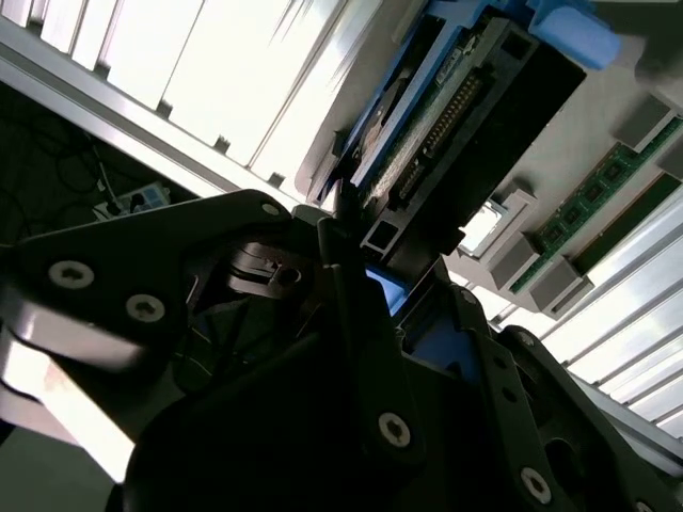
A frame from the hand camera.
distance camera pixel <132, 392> 6.7 centimetres.
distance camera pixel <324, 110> 25.1 centimetres.
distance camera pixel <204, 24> 23.0 centimetres.
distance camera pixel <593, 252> 27.6 centimetres.
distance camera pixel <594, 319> 32.4 centimetres.
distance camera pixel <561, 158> 25.0 centimetres.
